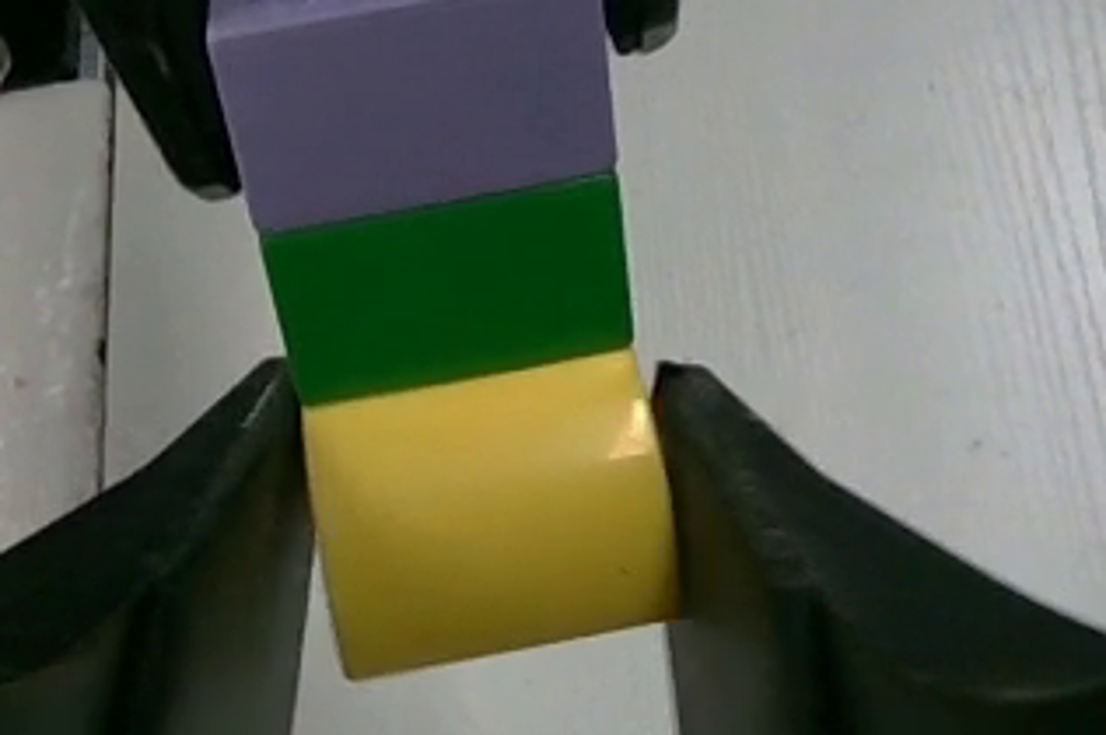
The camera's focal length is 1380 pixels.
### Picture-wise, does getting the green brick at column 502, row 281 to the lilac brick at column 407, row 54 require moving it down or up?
up

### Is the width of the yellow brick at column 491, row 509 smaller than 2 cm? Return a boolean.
False

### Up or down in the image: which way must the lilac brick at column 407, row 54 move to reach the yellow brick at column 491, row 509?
down

